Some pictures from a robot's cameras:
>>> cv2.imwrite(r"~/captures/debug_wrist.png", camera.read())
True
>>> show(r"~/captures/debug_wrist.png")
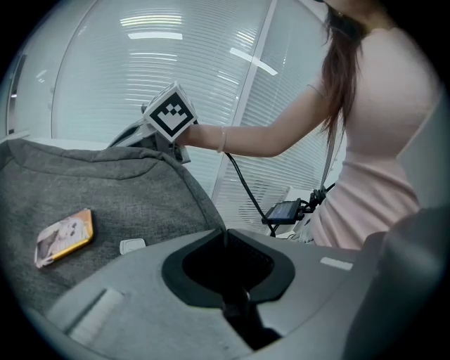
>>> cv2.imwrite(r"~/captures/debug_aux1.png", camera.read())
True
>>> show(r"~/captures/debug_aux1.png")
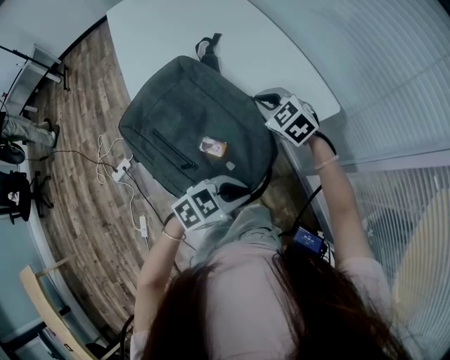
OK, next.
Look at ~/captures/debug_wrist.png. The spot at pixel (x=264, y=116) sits 47 cm from the camera.
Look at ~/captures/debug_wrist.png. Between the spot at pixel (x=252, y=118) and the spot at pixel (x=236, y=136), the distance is 31 cm.
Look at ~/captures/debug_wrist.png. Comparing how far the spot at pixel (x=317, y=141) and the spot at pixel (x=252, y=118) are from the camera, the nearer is the spot at pixel (x=252, y=118).
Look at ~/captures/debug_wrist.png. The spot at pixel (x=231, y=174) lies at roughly 56 cm from the camera.
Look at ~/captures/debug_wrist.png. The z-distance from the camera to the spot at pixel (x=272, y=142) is 23 cm.
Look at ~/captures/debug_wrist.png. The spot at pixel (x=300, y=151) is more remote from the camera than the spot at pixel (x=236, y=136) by 40 cm.
